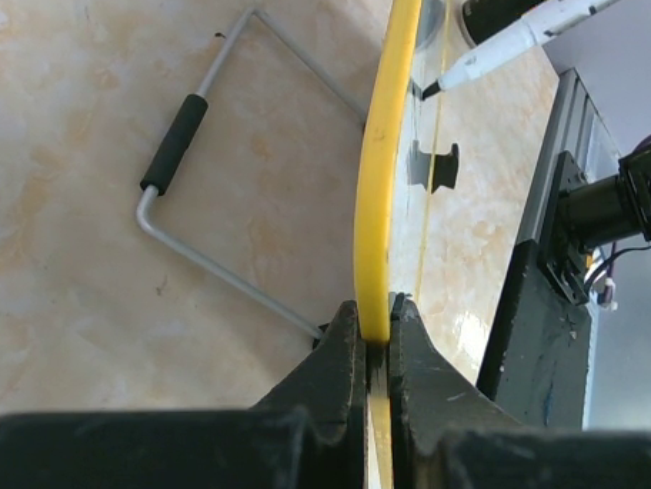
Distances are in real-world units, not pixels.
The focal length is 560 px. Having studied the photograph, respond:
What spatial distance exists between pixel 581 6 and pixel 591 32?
2.140ft

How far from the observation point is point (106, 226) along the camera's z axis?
21.7 cm

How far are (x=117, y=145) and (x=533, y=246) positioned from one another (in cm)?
36.6

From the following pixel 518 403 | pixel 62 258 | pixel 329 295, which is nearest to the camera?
pixel 62 258

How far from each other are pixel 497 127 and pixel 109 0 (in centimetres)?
36.4

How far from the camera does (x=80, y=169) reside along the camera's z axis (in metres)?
0.217

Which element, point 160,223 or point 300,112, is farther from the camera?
point 300,112

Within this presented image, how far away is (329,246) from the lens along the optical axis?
300mm

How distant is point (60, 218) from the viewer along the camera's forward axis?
0.206 m

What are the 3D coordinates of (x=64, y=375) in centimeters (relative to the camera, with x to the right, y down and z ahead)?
(-8.6, 4.3, 19.3)

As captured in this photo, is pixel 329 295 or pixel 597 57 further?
pixel 597 57

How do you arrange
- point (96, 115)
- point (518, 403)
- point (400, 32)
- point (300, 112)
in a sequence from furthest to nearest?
1. point (518, 403)
2. point (300, 112)
3. point (96, 115)
4. point (400, 32)

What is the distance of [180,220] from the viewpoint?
0.789 feet

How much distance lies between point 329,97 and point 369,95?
4.3 centimetres

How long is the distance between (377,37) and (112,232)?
26.1cm

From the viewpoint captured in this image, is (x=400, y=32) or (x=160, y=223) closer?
(x=400, y=32)

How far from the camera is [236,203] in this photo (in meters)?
0.264

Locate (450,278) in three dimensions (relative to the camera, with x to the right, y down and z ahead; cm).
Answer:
(8.6, 2.3, 37.8)

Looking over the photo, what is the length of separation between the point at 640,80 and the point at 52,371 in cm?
78.7

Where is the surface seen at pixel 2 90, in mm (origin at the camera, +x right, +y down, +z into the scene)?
(-113, -54, 205)

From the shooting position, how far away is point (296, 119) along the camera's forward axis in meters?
0.310

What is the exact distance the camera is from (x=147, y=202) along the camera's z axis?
0.752 ft

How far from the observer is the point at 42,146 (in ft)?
0.687
